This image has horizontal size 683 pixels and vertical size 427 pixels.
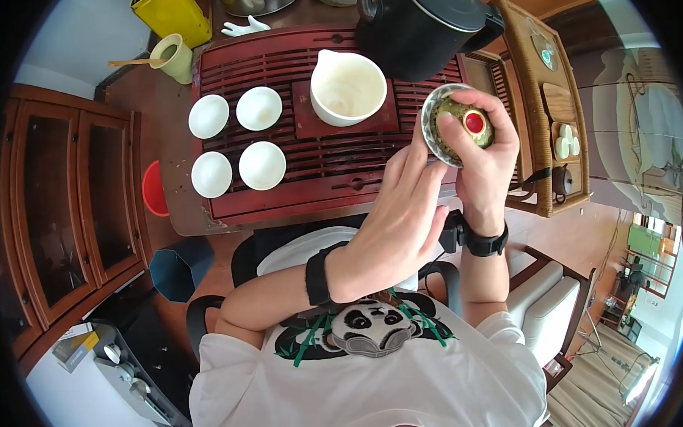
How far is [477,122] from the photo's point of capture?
168 mm

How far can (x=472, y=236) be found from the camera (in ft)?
0.802

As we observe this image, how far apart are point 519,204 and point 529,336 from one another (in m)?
0.859

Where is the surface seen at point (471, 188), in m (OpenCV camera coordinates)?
(0.121, -0.024, 0.193)

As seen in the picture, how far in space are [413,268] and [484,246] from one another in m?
0.107

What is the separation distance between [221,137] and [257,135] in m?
0.051

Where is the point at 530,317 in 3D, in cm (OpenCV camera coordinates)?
(99.3, 54.3, 82.7)

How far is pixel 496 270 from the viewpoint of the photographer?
0.256 m

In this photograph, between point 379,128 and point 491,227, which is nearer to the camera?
point 491,227

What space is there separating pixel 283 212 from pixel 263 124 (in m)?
0.120

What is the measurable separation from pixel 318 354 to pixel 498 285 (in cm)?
26.2

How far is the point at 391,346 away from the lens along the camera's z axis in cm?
22.0

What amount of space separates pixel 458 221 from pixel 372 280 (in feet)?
0.440

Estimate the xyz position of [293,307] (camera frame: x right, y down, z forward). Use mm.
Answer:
(-54, 106, 243)

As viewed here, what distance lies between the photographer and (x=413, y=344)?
21.1cm

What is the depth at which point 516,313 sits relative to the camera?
2.762 ft

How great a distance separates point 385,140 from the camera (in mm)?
308

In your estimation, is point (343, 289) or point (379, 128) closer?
point (343, 289)

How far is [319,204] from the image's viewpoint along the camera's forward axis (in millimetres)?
308

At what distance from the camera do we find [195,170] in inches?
9.24
